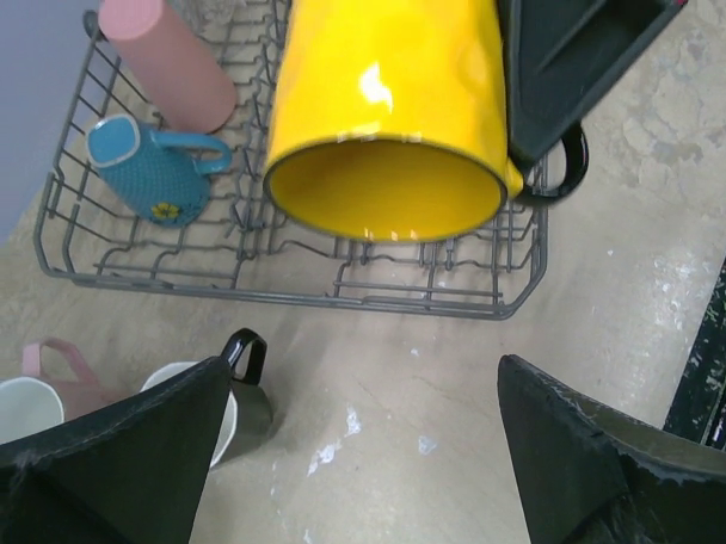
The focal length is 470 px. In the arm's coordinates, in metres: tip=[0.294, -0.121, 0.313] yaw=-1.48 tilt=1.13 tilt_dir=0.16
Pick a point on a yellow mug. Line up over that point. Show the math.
Yellow mug: at (388, 130)
Where the gripper would land: (422, 407)
Offset right in the image ≈ 0.014 m, after correcting for the viewing angle (in raw pixels, the point is left of the landing spot)
Offset up in the image ≈ 0.057 m
Image right, in the arm's axes = (cos(yaw), sin(yaw)) = (cos(-1.48), sin(-1.48)) = (0.091, -0.996)
Image up, in the arm's axes = (-sin(yaw), cos(yaw)) = (0.996, 0.091)
Move = offset right × image right + offset up × image up = 0.014 × (0.091, -0.996) + 0.057 × (0.996, 0.091) = (0.058, -0.009) m
Goal = tip + move = (0.294, -0.121) + (0.058, -0.009) = (0.352, -0.130) m
Distance to move = √(0.058² + (-0.009)²) = 0.059 m
Already lined up (within 0.02 m)? 0.059 ≥ 0.02, so no
